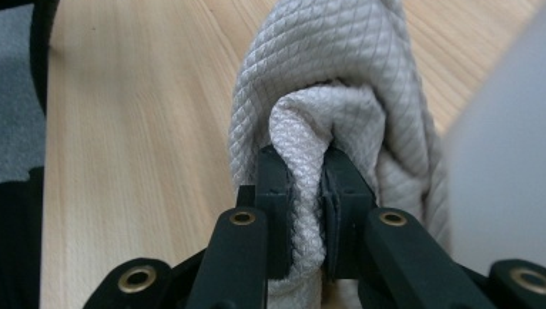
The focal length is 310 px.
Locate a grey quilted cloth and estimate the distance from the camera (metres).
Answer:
[334,64], 0.082 metres

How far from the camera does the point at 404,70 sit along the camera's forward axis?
81 millimetres

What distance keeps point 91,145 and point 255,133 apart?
11.3 centimetres

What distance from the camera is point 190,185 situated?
0.492 ft

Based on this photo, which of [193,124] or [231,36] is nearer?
[193,124]

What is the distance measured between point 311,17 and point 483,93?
158 millimetres

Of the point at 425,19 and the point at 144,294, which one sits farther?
the point at 425,19

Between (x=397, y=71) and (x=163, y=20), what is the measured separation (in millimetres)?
206

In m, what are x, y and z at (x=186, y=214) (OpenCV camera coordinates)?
(-0.040, 0.027, 0.141)

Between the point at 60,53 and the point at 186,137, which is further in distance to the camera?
the point at 60,53

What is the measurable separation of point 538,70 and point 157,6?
0.893 feet

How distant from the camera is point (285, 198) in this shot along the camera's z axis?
74 mm

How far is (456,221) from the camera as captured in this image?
0.139m

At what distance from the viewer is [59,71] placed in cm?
19.8

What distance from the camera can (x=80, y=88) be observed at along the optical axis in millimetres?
189

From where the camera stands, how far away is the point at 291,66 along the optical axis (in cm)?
8.5

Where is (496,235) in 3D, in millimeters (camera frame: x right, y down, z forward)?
(97, 35, 135)

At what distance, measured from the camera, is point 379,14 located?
0.076 metres
